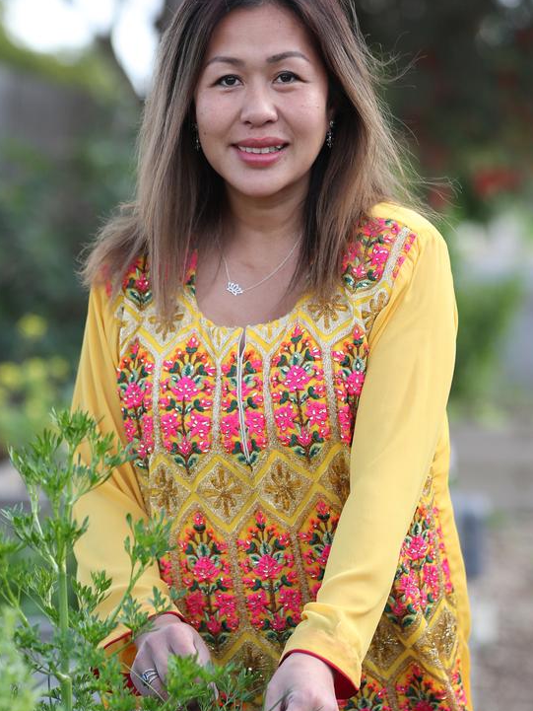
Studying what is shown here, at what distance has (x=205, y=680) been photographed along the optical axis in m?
1.43

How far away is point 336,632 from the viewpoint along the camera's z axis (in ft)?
5.26

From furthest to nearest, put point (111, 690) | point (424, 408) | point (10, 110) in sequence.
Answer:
point (10, 110)
point (424, 408)
point (111, 690)

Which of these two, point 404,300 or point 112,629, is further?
point 404,300

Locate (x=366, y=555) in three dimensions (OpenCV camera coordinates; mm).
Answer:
(130, 260, 1684)

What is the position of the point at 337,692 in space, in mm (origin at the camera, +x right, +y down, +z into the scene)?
(88, 416, 1601)

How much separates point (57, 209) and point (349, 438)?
21.6ft

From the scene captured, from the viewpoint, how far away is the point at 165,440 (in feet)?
6.30

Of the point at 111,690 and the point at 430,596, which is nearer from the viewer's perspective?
the point at 111,690

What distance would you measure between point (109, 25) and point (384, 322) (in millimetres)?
8730

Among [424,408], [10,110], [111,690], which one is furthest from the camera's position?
[10,110]

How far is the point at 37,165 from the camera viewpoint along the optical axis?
792cm

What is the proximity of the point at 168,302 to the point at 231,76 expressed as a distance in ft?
1.16

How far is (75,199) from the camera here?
818 cm

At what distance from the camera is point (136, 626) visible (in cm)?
154

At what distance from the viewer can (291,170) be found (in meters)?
1.91

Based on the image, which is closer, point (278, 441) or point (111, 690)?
point (111, 690)

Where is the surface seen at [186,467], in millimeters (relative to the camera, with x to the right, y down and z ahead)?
(-119, 167, 1922)

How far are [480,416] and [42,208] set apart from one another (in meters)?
3.21

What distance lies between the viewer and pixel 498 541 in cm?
706

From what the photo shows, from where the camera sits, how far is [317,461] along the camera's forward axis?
188cm

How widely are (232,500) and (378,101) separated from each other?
0.71 metres

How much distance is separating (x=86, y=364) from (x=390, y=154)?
0.60 meters
